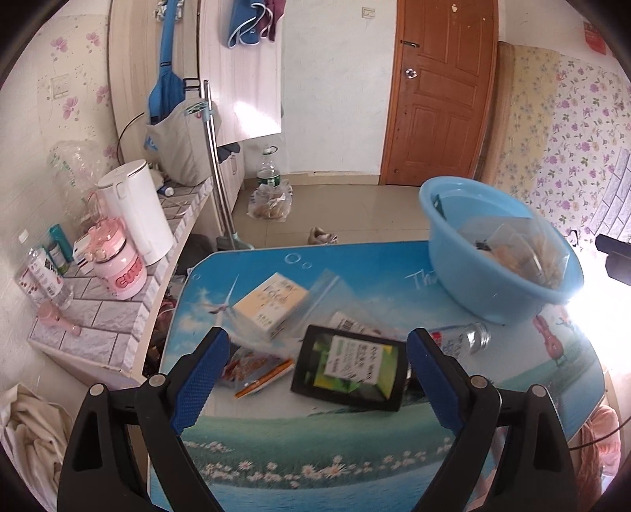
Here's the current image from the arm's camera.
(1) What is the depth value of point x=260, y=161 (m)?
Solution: Roughly 1.532 m from the viewpoint.
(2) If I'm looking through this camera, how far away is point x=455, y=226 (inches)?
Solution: Somewhere near 12.7 in.
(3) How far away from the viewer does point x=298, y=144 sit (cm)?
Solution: The depth is 148.6 cm.
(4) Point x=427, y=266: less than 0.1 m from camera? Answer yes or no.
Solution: no
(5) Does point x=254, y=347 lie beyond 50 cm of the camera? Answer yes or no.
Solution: no
